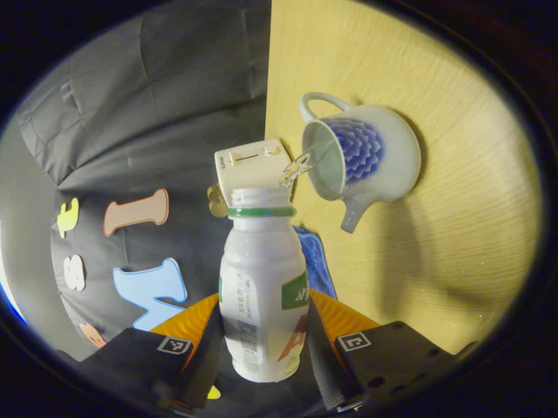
Q: farther from camera: the point at column 200, row 274 than the point at column 193, row 144?
1: No 2: Yes
A: 1: No
Q: From the camera, how far is the point at column 362, row 274?
1: 24 cm 2: 52 cm 3: 249 cm 4: 113 cm
A: 1: 24 cm
Q: How distant is the point at column 332, row 229 from the point at column 193, row 144?
1: 200 cm 2: 369 cm 3: 108 cm 4: 59 cm
A: 4: 59 cm
Q: Does the point at column 332, row 229 or the point at column 197, row 269 sit farther from the camera?
1: the point at column 197, row 269 2: the point at column 332, row 229
A: 1: the point at column 197, row 269
Q: Give me the direct distance from the point at column 362, row 274 to the point at column 171, row 231.
1: 51 cm 2: 85 cm
A: 1: 51 cm
